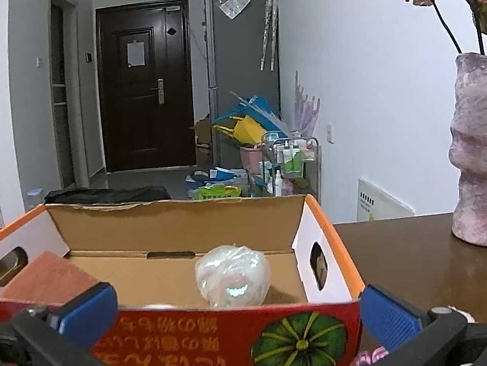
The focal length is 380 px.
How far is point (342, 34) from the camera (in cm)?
146.9
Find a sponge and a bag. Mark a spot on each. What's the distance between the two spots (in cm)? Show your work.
Sponge: pixel (50, 278), depth ≈ 27.7 cm
Bag: pixel (233, 276), depth ≈ 28.7 cm
Offset in the image plane ≈ 15.0 cm
Depth offset = 28.7 − 27.7 = 1.0 cm
Straight-line distance = √(offset in the image plane² + depth offset²) = √(15.0² + 1.0²) = 15.0 cm
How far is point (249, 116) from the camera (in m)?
2.60
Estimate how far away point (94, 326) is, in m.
0.11
